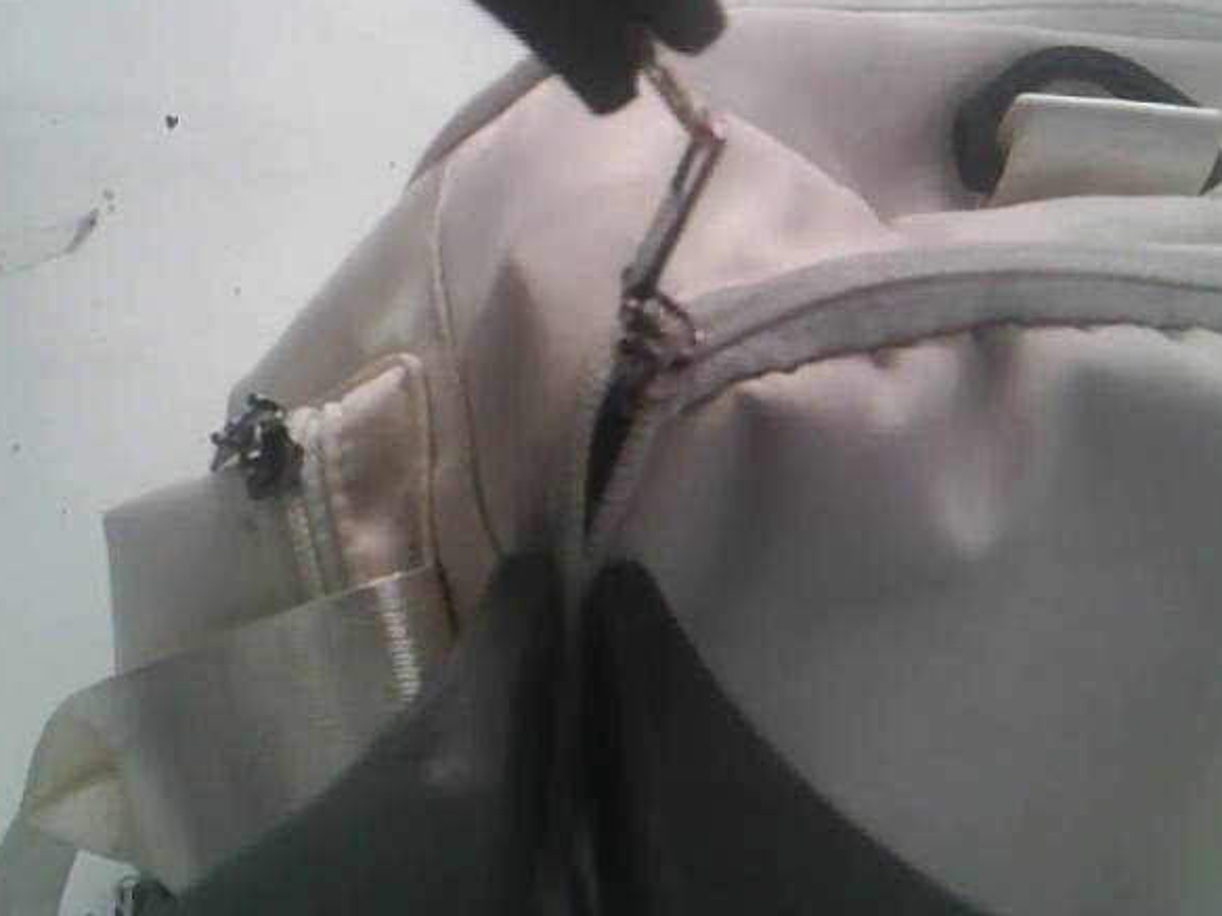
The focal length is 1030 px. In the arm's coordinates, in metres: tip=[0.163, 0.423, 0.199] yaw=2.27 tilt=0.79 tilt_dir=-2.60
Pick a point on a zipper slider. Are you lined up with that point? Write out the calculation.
Zipper slider: pixel (256, 443)
Spot straight below the gripper: (442, 757)
Offset right in the image ≈ -0.042 m
Offset up in the image ≈ 0.033 m
Image right, in the arm's axes = (cos(yaw), sin(yaw)) = (cos(2.27), sin(2.27)) = (-0.644, 0.765)
Image up, in the arm's axes = (-sin(yaw), cos(yaw)) = (-0.765, -0.644)
Move = offset right × image right + offset up × image up = -0.042 × (-0.644, 0.765) + 0.033 × (-0.765, -0.644) = (0.002, -0.053) m
Target = tip + move = (0.163, 0.423) + (0.002, -0.053) = (0.165, 0.370) m
Distance to move = √(0.002² + (-0.053)²) = 0.053 m
Lined up (within 0.02 m)? 0.053 ≥ 0.02, so no
